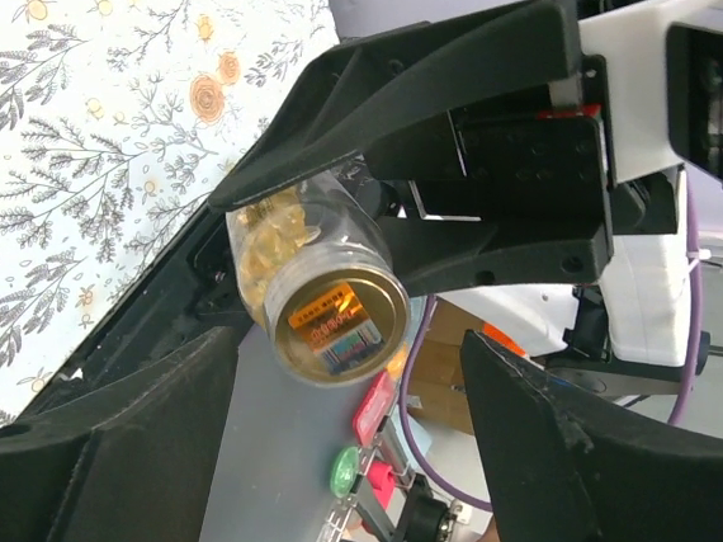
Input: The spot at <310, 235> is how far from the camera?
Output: about 14.4 centimeters
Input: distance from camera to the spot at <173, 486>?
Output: about 9.6 centimeters
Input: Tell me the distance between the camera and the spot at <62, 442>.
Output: about 6.3 centimeters
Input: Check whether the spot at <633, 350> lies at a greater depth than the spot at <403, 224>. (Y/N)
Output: Y
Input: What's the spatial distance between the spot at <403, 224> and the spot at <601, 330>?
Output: about 31.1 centimeters
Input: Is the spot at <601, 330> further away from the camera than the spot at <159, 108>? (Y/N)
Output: Y
